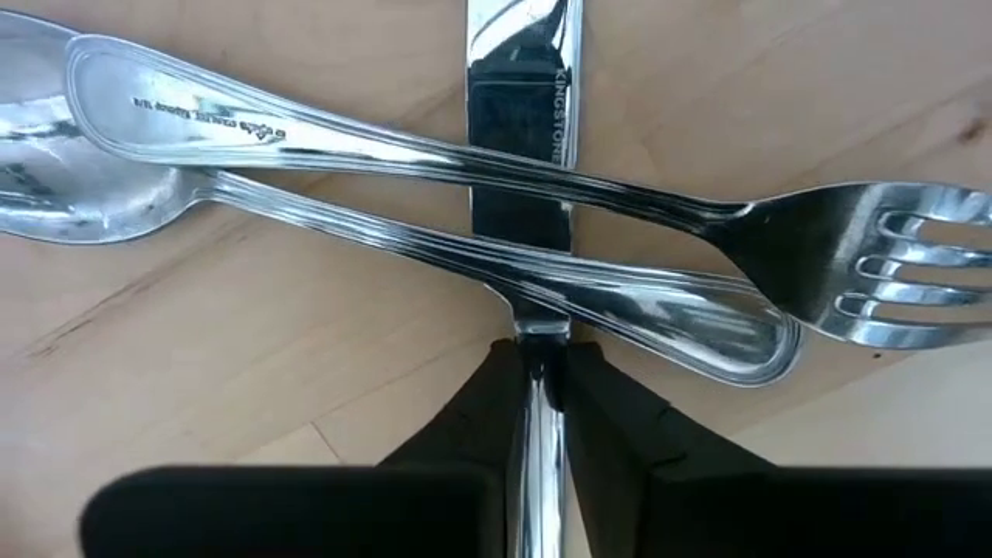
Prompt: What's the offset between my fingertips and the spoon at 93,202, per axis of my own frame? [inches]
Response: To touch the spoon at 93,202, the robot must shift its gripper 3.1 inches left, 1.6 inches up and 0.5 inches back.

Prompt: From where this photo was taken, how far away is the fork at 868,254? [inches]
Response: The range from the camera to the fork at 868,254 is 3.1 inches.

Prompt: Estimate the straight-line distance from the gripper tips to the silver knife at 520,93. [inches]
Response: The gap between the jaw tips and the silver knife at 520,93 is about 2.3 inches.

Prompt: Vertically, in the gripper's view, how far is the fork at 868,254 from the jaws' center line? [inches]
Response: To line the gripper up with the fork at 868,254 in its own frame, it must move 1.3 inches up.

